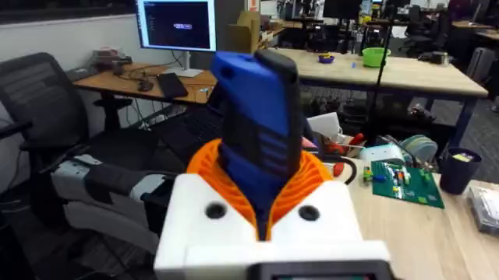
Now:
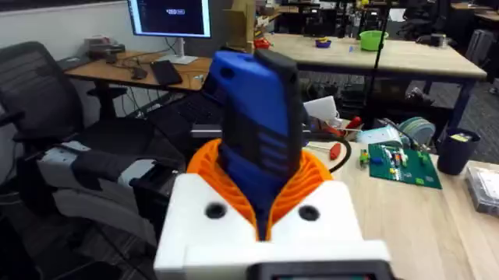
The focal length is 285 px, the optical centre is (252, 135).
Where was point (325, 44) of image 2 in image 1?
[328, 60]
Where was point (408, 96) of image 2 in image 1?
[410, 113]
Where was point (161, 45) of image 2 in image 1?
[167, 58]
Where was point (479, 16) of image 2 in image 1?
[480, 35]
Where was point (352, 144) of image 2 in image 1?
[355, 161]
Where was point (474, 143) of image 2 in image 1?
[476, 163]
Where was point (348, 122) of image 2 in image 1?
[351, 138]
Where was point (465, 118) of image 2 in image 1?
[467, 136]
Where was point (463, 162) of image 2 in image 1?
[465, 182]
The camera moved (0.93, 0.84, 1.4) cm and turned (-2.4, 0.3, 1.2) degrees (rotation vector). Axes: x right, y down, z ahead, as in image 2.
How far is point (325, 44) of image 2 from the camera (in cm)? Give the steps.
Same point in image 1: (328, 60)
Lens distortion: small
With the camera's turn undone = (328, 60) rotated by (2.4, -0.3, -1.2) degrees = (326, 46)
Disparity in y = 46 - 44 = 2 px, too small to triangulate
Estimated depth ~ 241.9 cm
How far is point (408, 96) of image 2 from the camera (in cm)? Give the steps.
Same point in image 1: (410, 113)
Lens distortion: small
With the camera's turn undone = (410, 113) rotated by (2.4, -0.3, -1.2) degrees = (408, 98)
Disparity in y = 98 - 96 = 2 px, too small to triangulate
Estimated depth ~ 245.6 cm
